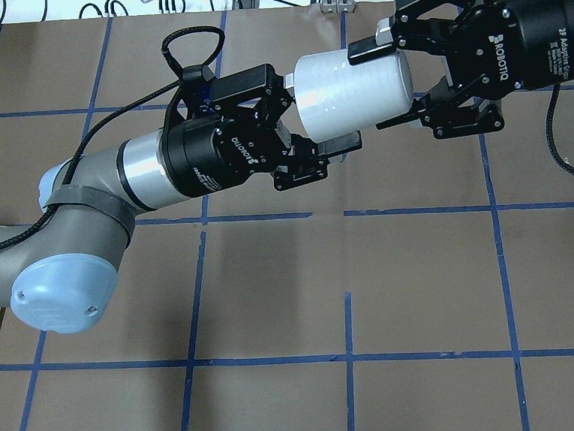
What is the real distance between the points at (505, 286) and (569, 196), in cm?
19.7
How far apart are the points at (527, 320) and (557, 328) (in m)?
0.04
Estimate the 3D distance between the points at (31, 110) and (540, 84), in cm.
97.3
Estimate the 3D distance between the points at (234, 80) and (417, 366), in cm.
50.8
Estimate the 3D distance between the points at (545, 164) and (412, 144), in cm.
23.1
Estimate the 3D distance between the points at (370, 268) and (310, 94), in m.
0.46
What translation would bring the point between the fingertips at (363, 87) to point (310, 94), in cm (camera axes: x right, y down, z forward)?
-4.4, 1.1, -2.1
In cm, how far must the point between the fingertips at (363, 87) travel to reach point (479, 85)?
9.4
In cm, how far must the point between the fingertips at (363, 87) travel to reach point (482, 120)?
10.4
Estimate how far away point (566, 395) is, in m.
0.74
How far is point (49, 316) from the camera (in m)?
0.45
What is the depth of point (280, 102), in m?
0.46
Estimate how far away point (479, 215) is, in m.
0.87
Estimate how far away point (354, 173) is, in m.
0.91
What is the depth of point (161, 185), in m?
0.50
